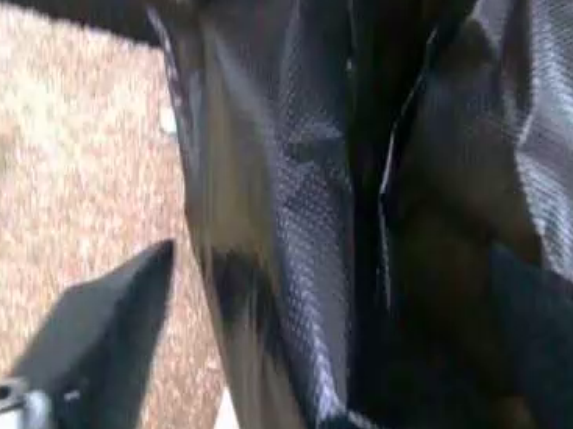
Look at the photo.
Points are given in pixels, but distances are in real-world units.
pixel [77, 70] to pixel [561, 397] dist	40.9 centimetres.
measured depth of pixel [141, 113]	42.4 centimetres.
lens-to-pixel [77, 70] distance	42.1 centimetres.
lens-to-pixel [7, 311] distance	32.4 centimetres.
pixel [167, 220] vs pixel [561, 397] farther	Pixel [167, 220].
